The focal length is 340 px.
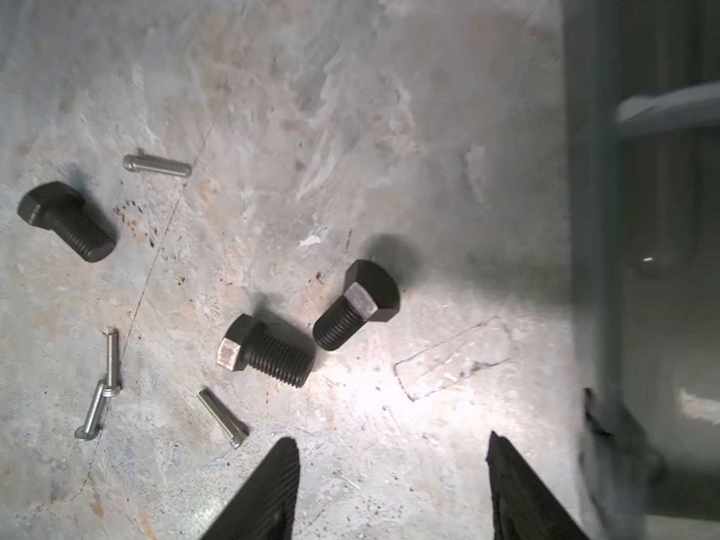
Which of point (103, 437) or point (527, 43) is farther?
point (103, 437)

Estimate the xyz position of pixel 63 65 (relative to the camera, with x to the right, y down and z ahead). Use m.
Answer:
(-0.161, -0.104, 0.196)

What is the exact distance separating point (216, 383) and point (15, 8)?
0.222m

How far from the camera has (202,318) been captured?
0.194 metres

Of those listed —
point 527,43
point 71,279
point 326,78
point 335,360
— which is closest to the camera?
point 527,43

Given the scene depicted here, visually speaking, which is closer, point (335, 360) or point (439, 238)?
point (439, 238)

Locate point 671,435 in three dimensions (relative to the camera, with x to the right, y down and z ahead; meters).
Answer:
(0.122, 0.061, 0.129)

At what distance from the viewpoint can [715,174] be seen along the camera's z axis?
0.363ft

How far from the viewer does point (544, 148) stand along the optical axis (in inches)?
5.13

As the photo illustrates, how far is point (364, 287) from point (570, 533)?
0.318ft

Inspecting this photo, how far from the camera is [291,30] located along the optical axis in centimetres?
15.4

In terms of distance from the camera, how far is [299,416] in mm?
185

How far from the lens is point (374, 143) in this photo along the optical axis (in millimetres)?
151

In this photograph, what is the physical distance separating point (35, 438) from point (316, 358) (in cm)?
22.4

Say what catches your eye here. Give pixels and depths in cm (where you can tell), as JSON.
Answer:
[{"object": "smoky plastic organiser box", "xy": [597, 224]}, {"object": "marbled table", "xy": [365, 91], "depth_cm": 14.9}]

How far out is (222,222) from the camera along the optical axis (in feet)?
0.593

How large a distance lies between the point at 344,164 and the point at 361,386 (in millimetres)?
100

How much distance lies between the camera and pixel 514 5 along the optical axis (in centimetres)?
12.6
